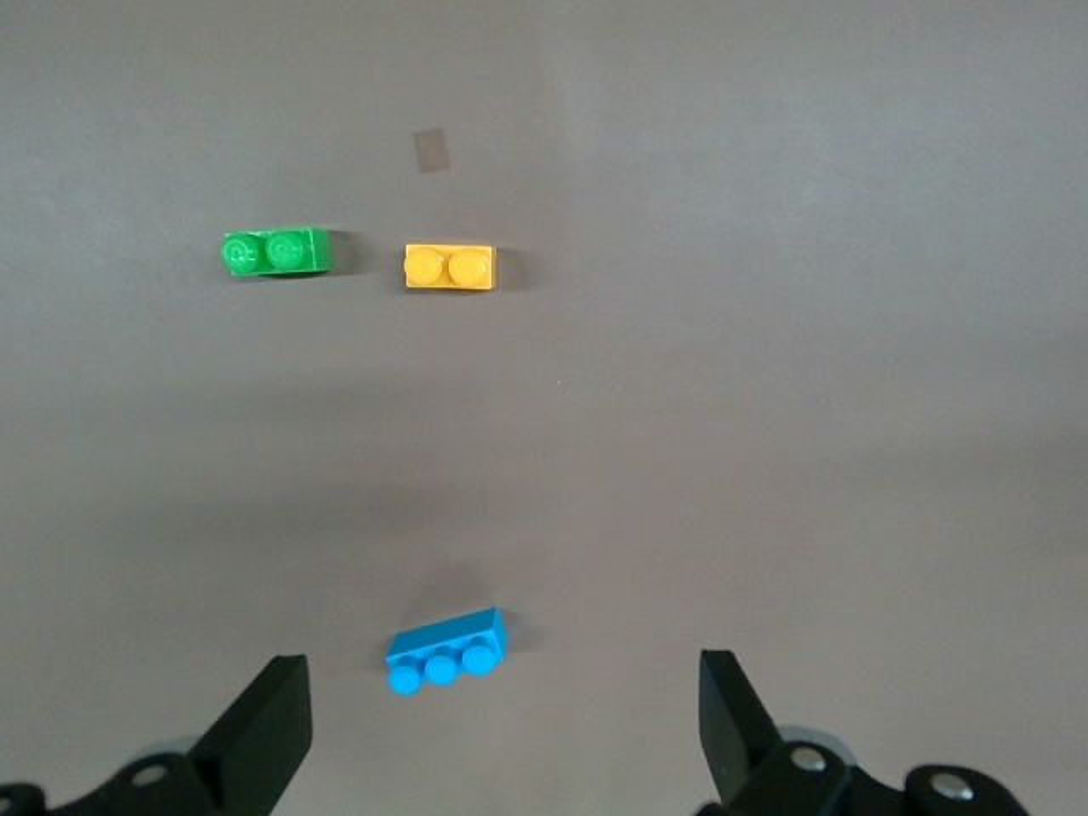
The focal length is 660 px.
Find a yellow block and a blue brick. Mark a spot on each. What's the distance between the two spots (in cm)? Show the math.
Yellow block: at (432, 264), depth ≈ 46.8 cm
Blue brick: at (432, 653), depth ≈ 54.9 cm
Offset across the image ≈ 30.7 cm
Depth offset = 54.9 - 46.8 = 8.1 cm
Total distance = √(offset across the image² + depth offset²) = √(30.7² + 8.1²) = 31.8 cm
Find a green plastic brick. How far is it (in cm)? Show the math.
Position in the image: (289, 250)
Edges: (221, 254), (328, 248)
Size in pixels = √((328 - 221)² + (254 - 248)²) = 107 px
True size ≈ 7.3 cm
Distance = focal length · true size / size in pixels = 660 · 7.3 / 107 = 45.0 cm
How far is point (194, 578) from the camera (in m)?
0.572
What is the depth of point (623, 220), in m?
0.506
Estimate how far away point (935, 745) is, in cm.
61.2
